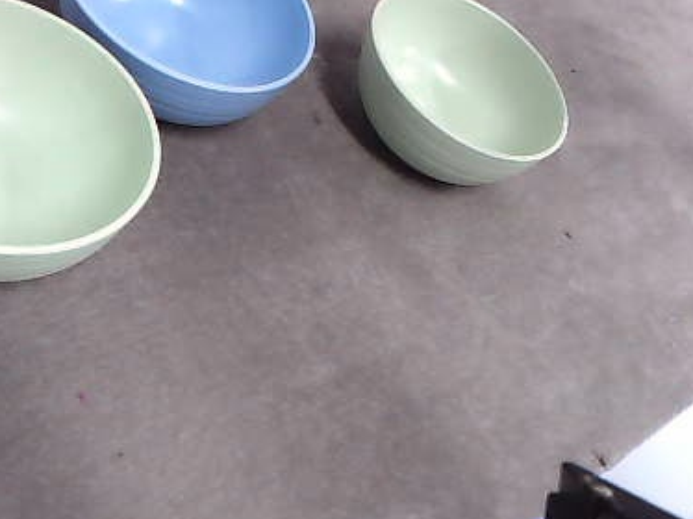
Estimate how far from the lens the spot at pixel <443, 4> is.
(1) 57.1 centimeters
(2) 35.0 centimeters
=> (1)
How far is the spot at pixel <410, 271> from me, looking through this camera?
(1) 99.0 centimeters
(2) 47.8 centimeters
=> (2)
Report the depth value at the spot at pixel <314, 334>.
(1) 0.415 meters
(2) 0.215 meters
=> (1)
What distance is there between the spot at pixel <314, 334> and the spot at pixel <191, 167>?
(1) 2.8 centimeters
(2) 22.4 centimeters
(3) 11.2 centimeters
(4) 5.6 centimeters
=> (3)
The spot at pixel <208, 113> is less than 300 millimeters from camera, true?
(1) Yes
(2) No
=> (2)
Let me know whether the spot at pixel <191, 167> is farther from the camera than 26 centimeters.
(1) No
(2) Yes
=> (2)
